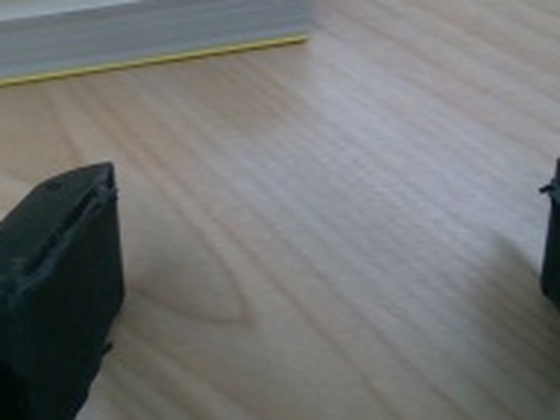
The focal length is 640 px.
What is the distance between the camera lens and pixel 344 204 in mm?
112

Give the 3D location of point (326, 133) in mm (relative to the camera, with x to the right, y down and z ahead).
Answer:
(9, -14, 118)

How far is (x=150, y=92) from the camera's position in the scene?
0.122 meters

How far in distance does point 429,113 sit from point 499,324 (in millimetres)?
41

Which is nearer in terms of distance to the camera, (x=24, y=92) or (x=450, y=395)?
(x=450, y=395)

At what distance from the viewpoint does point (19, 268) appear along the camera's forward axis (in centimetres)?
6.4

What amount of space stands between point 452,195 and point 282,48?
4.4 cm

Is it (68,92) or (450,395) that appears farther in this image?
(68,92)

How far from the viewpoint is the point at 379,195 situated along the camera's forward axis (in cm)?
11.3

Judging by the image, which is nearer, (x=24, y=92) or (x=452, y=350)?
(x=452, y=350)

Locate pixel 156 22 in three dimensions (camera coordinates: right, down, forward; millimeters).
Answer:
(-23, -36, 118)

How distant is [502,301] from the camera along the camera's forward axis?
10.5 cm

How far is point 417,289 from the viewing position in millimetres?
106

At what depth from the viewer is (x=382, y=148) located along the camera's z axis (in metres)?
0.117

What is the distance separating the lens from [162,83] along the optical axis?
12.3 centimetres

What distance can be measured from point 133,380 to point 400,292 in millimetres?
44

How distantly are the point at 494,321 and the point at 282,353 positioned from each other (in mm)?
34

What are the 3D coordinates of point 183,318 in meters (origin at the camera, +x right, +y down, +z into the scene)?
(-0.015, 0.017, 0.104)

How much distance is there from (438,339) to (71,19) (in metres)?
0.084

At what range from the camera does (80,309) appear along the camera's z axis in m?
0.075
